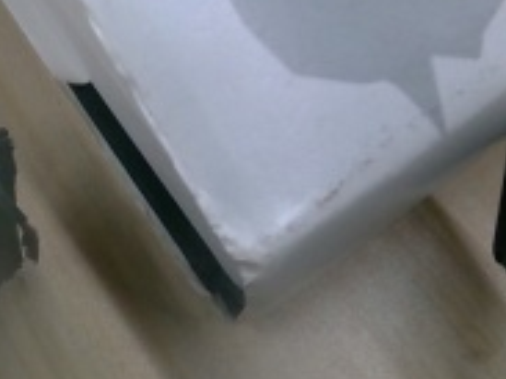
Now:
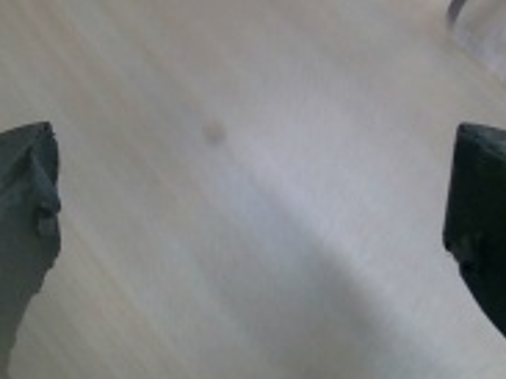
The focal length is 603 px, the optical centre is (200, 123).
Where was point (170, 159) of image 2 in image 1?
[409, 351]
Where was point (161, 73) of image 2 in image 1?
hidden
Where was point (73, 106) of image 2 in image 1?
hidden
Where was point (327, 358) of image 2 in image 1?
out of view
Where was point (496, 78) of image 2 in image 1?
out of view
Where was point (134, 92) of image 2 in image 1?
hidden
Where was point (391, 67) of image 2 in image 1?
out of view
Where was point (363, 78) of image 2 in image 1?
out of view
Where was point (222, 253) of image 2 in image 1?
out of view
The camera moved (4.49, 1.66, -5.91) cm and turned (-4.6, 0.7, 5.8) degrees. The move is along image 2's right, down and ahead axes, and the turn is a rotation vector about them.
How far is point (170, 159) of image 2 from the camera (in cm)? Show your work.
Match in image 1: (409, 351)
Lens distortion: small
Corrected for the turn = (409, 351) rotated by (4.6, -0.7, -5.8) degrees = (415, 275)
Parallax in x = 415 - 170 = 245 px
Pixels from centre = 415 - 200 = 215 px
Depth = (focal length * move right - pixels from centre * move ahead) / parallax = (603 * 4.49 - 215 * (-5.91)) / 245 = (2707.47 - (-1270.65)) / 245 = 3978.12 / 245 = 16.2 cm
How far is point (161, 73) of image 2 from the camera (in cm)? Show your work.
Match in image 1: hidden, so can't triangulate
Estimated depth ~ 17.2 cm
